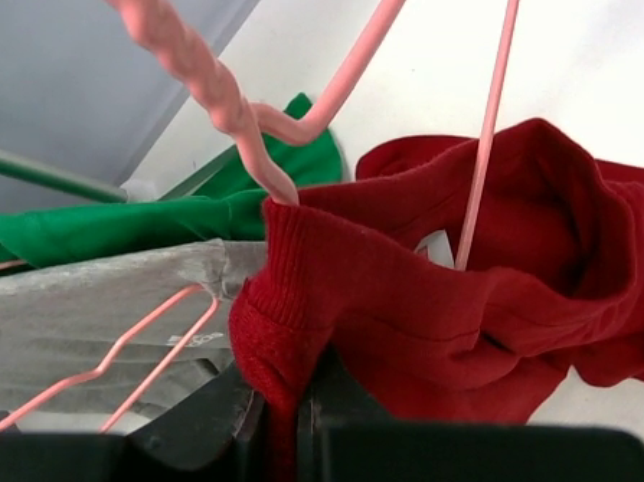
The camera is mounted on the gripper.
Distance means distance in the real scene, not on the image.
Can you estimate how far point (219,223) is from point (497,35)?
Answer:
~14.6 in.
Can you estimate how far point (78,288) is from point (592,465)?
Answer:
~10.8 in.
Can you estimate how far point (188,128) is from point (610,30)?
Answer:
~17.4 in.
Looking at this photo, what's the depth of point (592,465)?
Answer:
~1.3 in.
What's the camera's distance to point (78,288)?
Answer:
~10.7 in.
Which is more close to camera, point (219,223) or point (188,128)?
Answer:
Point (219,223).
